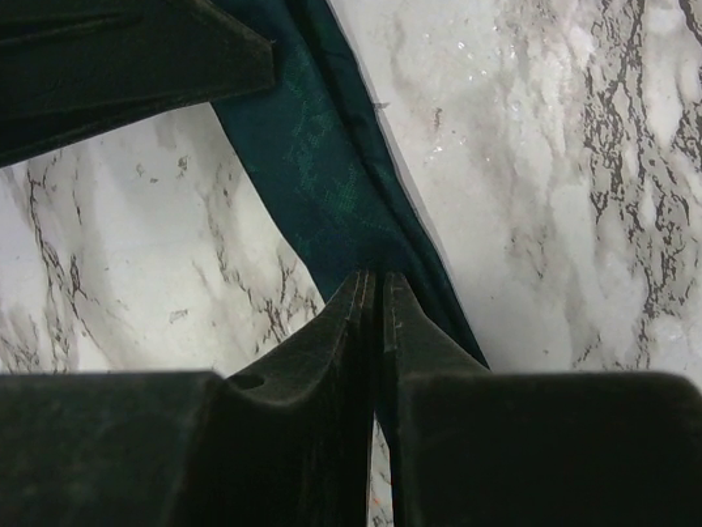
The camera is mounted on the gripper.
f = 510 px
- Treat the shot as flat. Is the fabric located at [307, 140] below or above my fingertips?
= Above.
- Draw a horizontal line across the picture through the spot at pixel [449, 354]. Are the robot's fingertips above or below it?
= Above.
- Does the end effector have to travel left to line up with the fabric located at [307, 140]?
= Yes.
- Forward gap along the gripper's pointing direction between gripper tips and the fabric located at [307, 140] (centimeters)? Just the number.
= 3.4
